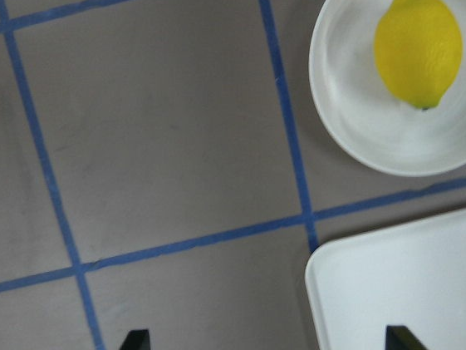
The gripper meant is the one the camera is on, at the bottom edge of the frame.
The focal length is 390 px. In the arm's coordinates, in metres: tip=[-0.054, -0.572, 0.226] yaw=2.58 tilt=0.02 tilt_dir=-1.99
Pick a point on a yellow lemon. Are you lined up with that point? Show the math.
Yellow lemon: pixel (419, 38)
Going straight down, the gripper lands at: (250, 234)
Gap right in the image ≈ 0.132 m
Gap up in the image ≈ 0.164 m
Image right, in the arm's axes = (cos(yaw), sin(yaw)) = (cos(2.58), sin(2.58)) = (-0.846, 0.533)
Image up, in the arm's axes = (-sin(yaw), cos(yaw)) = (-0.533, -0.846)
Move = gap right · image right + gap up · image up = 0.132 · (-0.846, 0.533) + 0.164 · (-0.533, -0.846) = (-0.199, -0.068) m
New position = tip + move = (-0.054, -0.572) + (-0.199, -0.068) = (-0.253, -0.640) m
Distance to move = √((-0.199)² + (-0.068)²) = 0.210 m
Lined up (within 0.02 m)? 0.210 ≥ 0.02, so no
